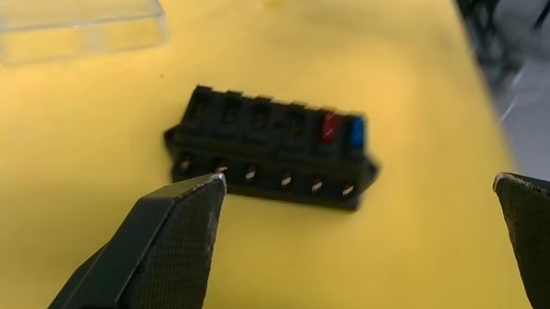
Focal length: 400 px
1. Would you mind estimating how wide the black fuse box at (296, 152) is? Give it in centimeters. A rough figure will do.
4 cm, roughly.
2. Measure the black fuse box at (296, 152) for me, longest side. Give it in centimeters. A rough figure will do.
I'd guess 10 cm.
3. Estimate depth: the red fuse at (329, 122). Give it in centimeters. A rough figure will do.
Looks like 18 cm.
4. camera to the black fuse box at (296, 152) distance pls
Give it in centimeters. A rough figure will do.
It's 17 cm away.
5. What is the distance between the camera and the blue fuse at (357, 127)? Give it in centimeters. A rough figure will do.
The camera is 19 cm from the blue fuse at (357, 127).
